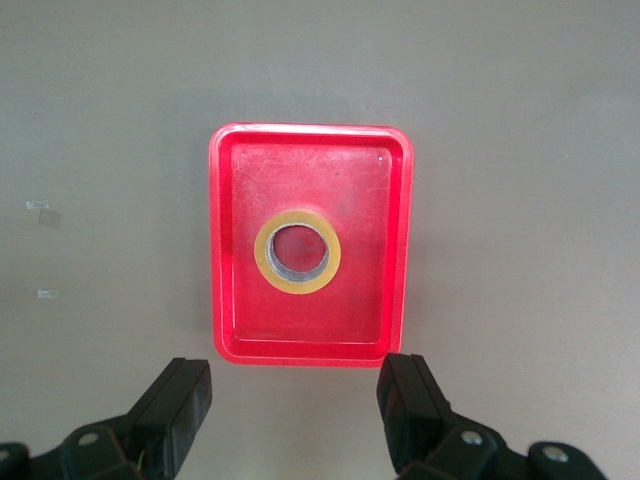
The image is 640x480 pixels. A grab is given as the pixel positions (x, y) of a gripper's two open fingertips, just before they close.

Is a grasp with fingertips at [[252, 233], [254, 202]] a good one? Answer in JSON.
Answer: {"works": false, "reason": "finger_hits_object"}

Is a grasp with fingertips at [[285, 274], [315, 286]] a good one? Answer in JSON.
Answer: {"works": false, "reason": "too_narrow"}

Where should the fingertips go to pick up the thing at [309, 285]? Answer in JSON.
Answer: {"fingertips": [[252, 232], [281, 242]]}

